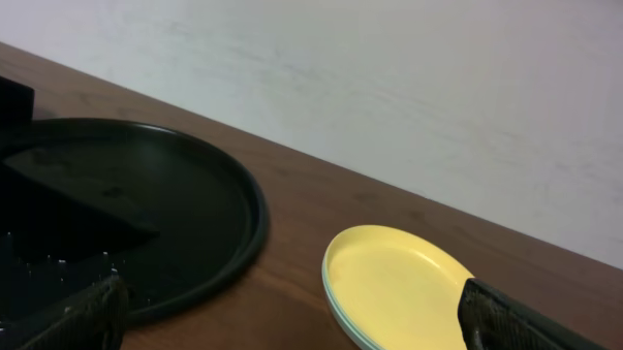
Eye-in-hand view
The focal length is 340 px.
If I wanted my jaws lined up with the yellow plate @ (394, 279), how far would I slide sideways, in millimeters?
right by 117
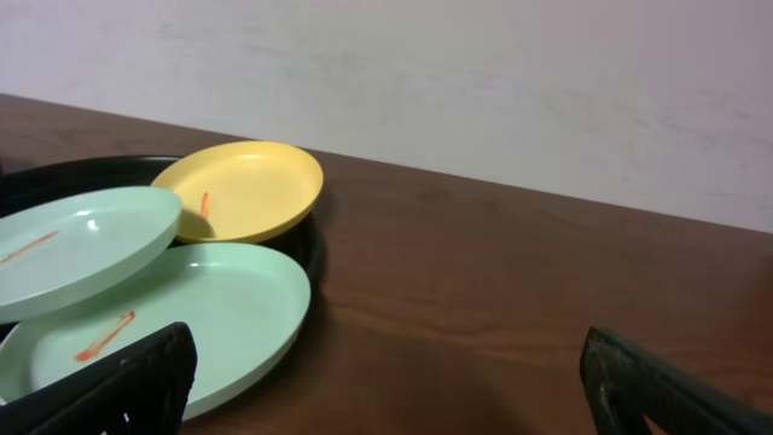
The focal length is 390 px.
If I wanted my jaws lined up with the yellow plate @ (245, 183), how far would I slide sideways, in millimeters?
left by 160
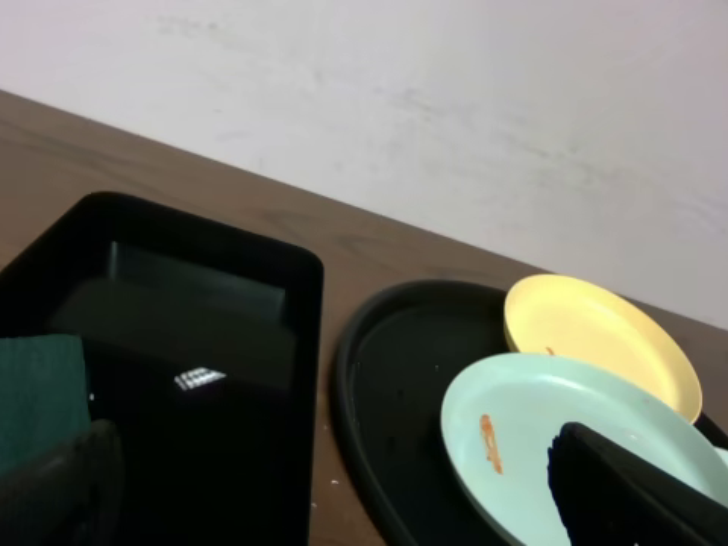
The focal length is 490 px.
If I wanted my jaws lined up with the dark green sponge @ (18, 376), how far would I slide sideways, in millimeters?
left by 153
